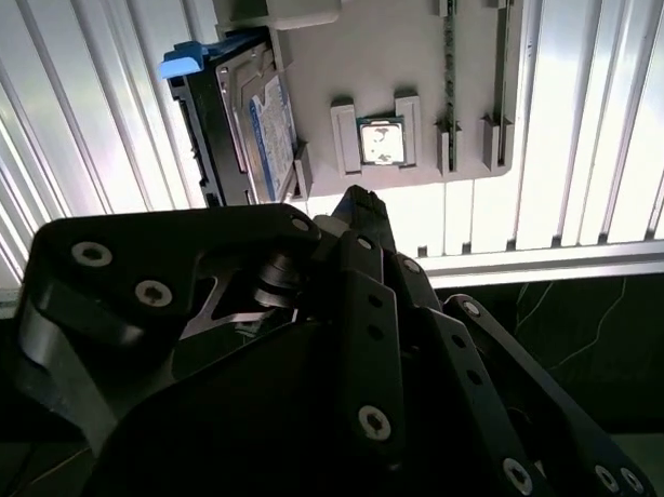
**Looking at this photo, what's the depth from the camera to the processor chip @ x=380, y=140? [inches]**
Approximately 12.9 inches.

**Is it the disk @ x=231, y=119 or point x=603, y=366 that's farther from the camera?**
Point x=603, y=366, I'd say.

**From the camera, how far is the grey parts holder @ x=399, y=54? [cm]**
Depth: 30.2 centimeters.

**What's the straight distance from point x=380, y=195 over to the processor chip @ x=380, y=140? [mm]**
About 54 millimeters.

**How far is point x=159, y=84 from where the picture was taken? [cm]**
32.8 centimeters.

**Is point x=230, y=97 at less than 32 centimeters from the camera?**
Yes.

